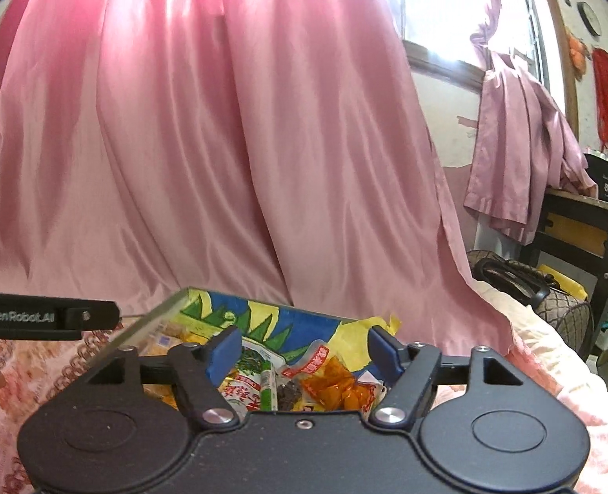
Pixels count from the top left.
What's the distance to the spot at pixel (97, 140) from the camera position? Approx. 474mm.
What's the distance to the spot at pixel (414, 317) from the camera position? Approx. 446mm.
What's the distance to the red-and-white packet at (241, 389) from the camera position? Approx. 285mm.
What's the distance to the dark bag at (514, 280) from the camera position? Approx. 481mm.
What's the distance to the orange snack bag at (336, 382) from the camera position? Approx. 287mm.
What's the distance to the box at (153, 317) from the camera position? Approx. 403mm.
